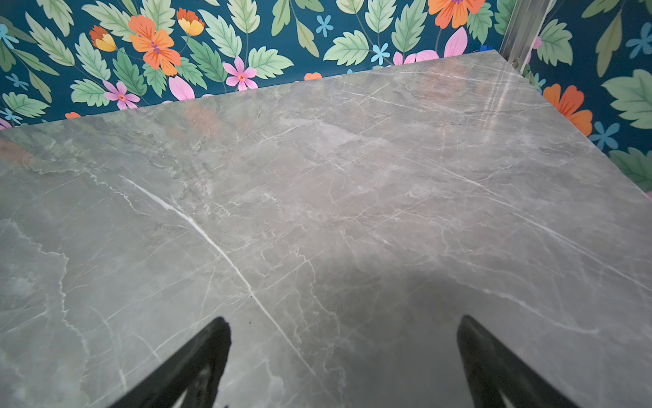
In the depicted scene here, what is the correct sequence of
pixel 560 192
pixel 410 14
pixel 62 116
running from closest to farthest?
pixel 560 192 → pixel 410 14 → pixel 62 116

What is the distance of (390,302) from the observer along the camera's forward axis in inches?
6.58

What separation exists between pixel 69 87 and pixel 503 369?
2.312 ft

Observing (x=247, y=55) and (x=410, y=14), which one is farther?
(x=247, y=55)

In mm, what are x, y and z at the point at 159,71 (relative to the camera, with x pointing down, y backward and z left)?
(-217, -412, 316)

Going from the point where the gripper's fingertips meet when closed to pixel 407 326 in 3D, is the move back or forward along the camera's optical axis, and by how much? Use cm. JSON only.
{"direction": "forward", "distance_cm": 6.1}

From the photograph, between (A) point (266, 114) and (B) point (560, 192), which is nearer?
(B) point (560, 192)

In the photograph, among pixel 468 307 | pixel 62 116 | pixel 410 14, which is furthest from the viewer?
pixel 62 116

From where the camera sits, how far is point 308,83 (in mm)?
409

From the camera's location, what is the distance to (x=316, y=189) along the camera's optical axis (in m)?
0.24

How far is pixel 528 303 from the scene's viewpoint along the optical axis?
6.06 inches

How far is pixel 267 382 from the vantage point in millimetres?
148

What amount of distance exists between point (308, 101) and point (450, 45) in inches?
9.91

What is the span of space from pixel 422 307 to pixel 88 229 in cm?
35.4

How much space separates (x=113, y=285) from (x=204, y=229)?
3.37 inches

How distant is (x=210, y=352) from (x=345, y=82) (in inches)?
15.35

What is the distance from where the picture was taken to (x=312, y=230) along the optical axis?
213mm

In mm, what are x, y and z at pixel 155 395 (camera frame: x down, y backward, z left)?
(51, -64, 50)

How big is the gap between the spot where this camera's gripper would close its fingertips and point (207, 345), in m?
0.05

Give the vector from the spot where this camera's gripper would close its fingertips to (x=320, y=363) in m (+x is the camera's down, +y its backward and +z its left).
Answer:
(0.050, -0.055, 0.010)

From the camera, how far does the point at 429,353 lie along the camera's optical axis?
145 mm

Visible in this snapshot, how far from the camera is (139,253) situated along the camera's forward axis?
0.23 meters

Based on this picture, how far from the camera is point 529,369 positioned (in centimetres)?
6.4

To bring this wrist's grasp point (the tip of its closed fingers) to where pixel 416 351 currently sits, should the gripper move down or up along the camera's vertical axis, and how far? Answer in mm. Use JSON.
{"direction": "down", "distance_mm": 40}

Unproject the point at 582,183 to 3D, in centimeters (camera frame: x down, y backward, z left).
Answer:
(-1.4, -20.5, -22.3)

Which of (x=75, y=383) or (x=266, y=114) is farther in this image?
(x=266, y=114)

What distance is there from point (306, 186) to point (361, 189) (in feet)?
0.20
